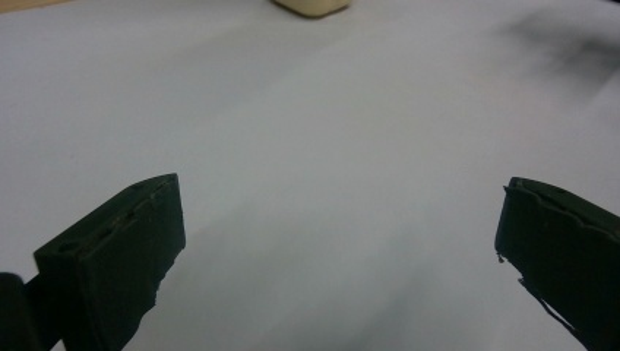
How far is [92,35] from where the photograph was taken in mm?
275

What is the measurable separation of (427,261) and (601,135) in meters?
0.198

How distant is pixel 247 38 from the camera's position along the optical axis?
11.53 inches

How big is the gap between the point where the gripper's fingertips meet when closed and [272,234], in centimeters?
6.1

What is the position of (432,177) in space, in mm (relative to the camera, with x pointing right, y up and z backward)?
(76, -1, -198)

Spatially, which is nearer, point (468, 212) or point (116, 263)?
point (116, 263)

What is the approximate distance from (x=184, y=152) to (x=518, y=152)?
8.78 inches

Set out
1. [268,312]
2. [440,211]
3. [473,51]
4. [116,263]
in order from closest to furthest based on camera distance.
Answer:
[116,263] < [268,312] < [440,211] < [473,51]

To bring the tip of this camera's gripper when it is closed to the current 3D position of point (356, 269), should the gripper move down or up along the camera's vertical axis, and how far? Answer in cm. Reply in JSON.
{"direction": "down", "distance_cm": 3.8}

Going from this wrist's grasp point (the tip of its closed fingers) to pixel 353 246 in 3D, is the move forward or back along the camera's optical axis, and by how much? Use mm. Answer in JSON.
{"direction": "forward", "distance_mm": 48}

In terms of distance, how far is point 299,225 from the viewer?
167 millimetres

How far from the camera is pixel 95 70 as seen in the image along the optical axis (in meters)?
0.241

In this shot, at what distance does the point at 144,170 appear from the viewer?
18.2cm

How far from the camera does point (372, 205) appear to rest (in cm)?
17.9

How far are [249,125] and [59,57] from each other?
0.171 m

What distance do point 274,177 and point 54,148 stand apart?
13.1 cm

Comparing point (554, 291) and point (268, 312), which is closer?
point (554, 291)

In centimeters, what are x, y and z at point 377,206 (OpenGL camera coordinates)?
(3.8, -1.7, -17.9)

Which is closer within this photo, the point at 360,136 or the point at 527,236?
the point at 527,236

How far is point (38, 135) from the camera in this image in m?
0.192

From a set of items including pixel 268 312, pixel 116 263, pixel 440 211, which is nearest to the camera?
pixel 116 263

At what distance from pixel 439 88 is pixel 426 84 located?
0.011 metres

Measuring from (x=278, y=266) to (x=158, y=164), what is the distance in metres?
0.096

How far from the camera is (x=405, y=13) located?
0.363m

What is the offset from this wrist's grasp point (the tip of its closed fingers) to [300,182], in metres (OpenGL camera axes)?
(-0.015, 0.004, -0.073)

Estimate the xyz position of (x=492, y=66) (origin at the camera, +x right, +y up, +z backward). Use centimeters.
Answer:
(17.3, 10.4, -29.9)

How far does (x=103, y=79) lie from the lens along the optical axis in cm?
23.4
